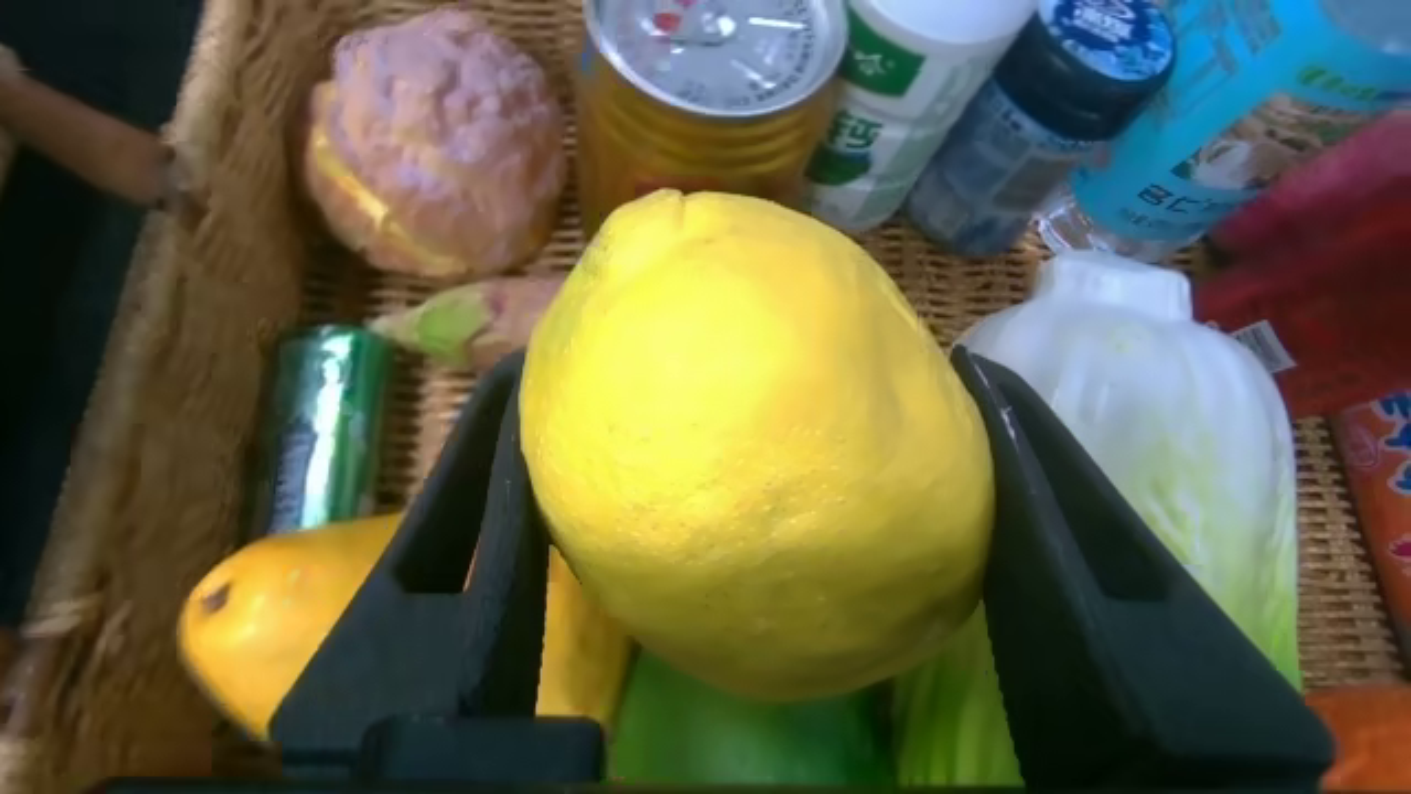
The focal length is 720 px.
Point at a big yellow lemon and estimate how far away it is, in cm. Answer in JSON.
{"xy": [750, 442], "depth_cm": 8.3}
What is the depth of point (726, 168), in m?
0.170
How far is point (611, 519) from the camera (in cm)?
8.8
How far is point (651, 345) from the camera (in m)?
0.086
